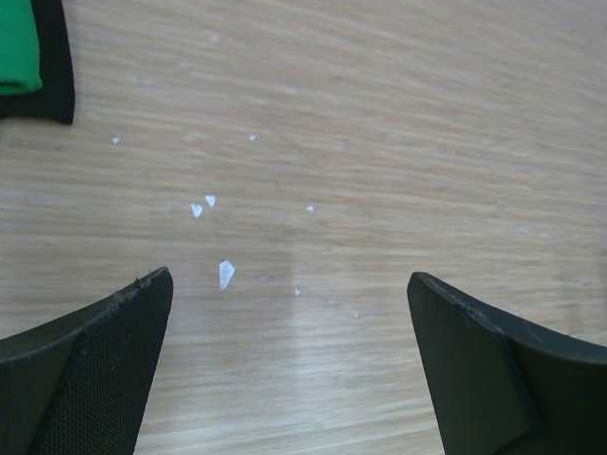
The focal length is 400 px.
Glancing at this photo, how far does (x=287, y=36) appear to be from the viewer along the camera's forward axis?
284 millimetres

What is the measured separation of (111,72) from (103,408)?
20.1 centimetres

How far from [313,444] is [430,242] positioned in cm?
16.1

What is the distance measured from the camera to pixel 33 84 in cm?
17.9

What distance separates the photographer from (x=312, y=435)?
0.760 feet

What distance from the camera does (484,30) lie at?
0.375m

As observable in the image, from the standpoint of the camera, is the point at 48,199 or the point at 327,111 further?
the point at 327,111

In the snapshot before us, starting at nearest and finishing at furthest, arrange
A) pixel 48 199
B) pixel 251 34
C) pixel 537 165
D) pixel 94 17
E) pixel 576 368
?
pixel 576 368, pixel 48 199, pixel 94 17, pixel 251 34, pixel 537 165

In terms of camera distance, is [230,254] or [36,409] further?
[230,254]

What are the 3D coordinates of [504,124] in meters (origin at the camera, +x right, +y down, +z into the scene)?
(0.183, -0.094, 0.358)

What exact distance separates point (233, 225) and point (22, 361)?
0.173 metres

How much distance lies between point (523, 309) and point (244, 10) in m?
0.314

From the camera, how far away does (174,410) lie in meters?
0.206

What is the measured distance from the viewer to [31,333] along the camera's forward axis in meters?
0.088

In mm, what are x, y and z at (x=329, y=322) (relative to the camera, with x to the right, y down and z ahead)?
(17, 61, 251)

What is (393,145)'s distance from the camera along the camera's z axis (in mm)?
302

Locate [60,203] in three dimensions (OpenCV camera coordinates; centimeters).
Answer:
(-12.7, -1.2, 20.6)

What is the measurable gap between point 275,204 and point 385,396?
0.143 metres

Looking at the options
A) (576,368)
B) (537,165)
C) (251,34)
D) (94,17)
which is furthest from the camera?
(537,165)

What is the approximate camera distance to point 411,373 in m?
0.266

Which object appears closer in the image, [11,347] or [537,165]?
[11,347]

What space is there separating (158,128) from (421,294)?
180mm

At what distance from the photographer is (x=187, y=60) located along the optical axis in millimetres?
250
